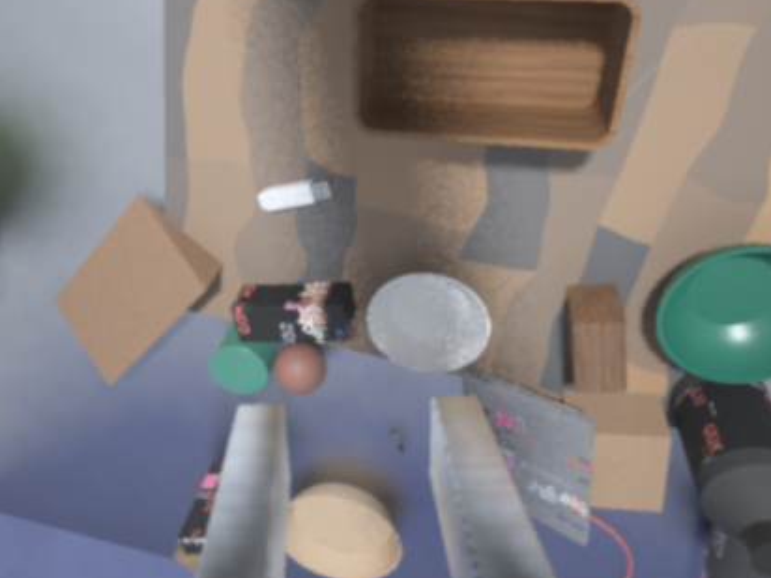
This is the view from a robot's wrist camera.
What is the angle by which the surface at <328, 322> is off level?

0 deg

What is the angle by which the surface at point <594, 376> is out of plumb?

90 deg

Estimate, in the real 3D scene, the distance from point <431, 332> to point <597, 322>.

11.9 cm

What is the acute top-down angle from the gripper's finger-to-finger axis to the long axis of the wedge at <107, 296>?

47 deg

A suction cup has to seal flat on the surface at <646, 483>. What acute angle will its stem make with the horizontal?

90 deg

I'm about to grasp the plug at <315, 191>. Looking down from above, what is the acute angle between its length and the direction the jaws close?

15 deg

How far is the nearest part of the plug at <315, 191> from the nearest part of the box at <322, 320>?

6.4 cm

